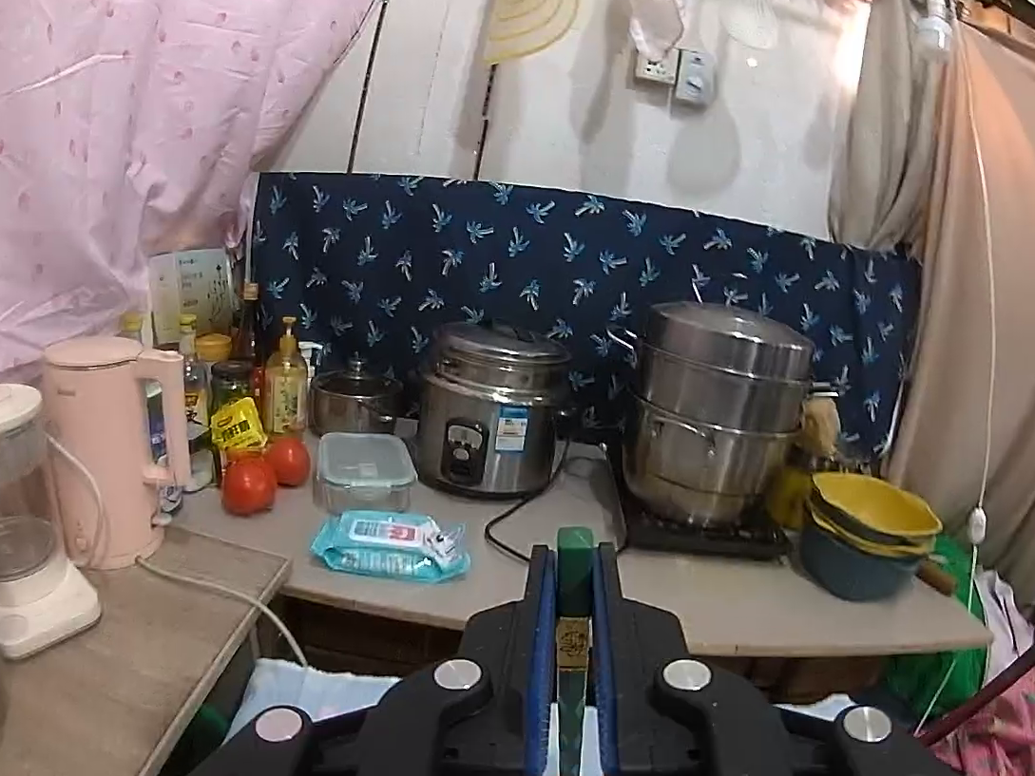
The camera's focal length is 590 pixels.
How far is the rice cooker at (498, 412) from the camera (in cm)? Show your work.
Real size ≈ 22.0 cm
Edge pixels: (421, 402), (555, 421)
Apparent size = sqrt((555 - 421)^2 + (421 - 402)^2) = 135 px
Depth = focal length * real size / apparent size = 590 * 22.0 / 135 = 96.1 cm
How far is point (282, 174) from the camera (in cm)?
105.2
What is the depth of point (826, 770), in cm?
6.2
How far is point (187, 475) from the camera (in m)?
0.56
